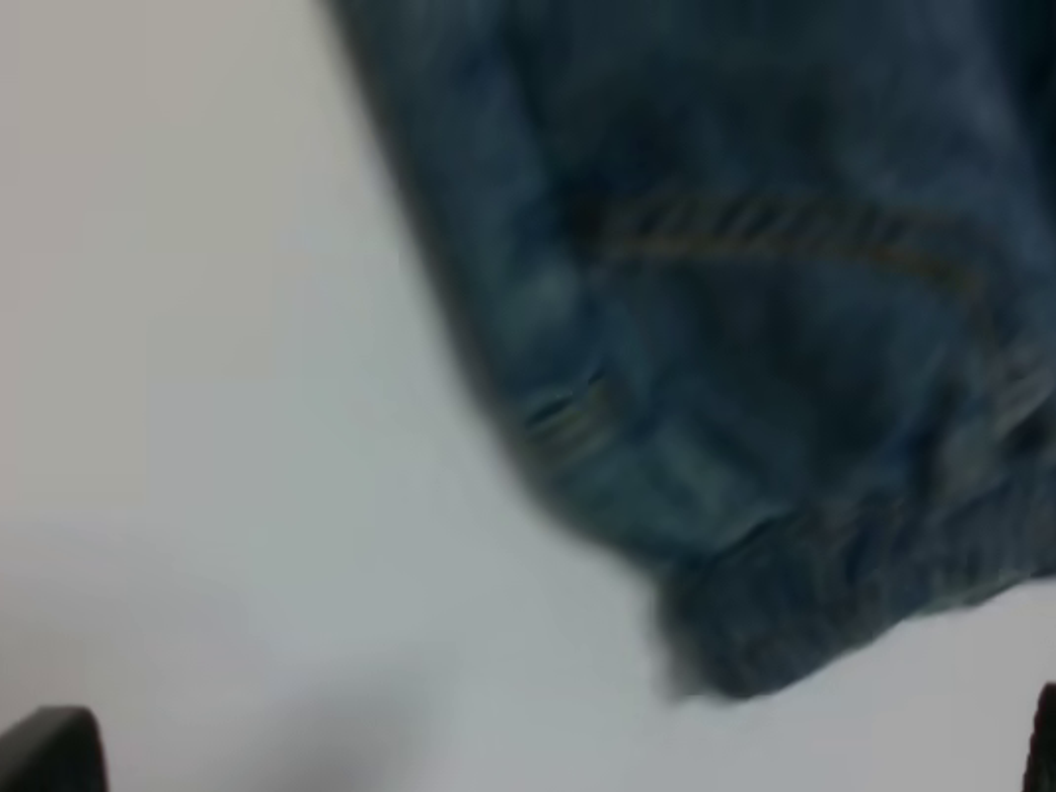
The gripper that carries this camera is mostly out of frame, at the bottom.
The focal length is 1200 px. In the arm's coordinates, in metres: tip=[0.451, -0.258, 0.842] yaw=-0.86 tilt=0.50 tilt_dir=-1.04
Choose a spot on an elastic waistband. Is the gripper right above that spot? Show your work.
Elastic waistband: at (816, 583)
Spot straight below the gripper: (243, 411)
Offset right in the image ≈ 0.113 m
Offset up in the image ≈ -0.055 m
Image right, in the arm's axes = (cos(yaw), sin(yaw)) = (cos(-0.86), sin(-0.86)) = (0.652, -0.758)
Image up, in the arm's axes = (-sin(yaw), cos(yaw)) = (0.758, 0.652)
Move = offset right · image right + offset up · image up = 0.113 · (0.652, -0.758) + (-0.055) · (0.758, 0.652) = (0.032, -0.122) m
Target = tip + move = (0.451, -0.258) + (0.032, -0.122) = (0.483, -0.380) m
Distance to move = √(0.032² + (-0.122)²) = 0.126 m
Lined up (within 0.02 m)? 0.126 ≥ 0.02, so no
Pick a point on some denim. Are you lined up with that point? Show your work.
Denim: at (798, 267)
Spot straight below the gripper: (243, 411)
Offset right in the image ≈ 0.088 m
Offset up in the image ≈ 0.019 m
Image right, in the arm's axes = (cos(yaw), sin(yaw)) = (cos(-0.86), sin(-0.86)) = (0.652, -0.758)
Image up, in the arm's axes = (-sin(yaw), cos(yaw)) = (0.758, 0.652)
Move = offset right · image right + offset up · image up = 0.088 · (0.652, -0.758) + 0.019 · (0.758, 0.652) = (0.072, -0.054) m
Target = tip + move = (0.451, -0.258) + (0.072, -0.054) = (0.523, -0.312) m
Distance to move = √(0.072² + (-0.054)²) = 0.090 m
Lined up (within 0.02 m)? 0.090 ≥ 0.02, so no
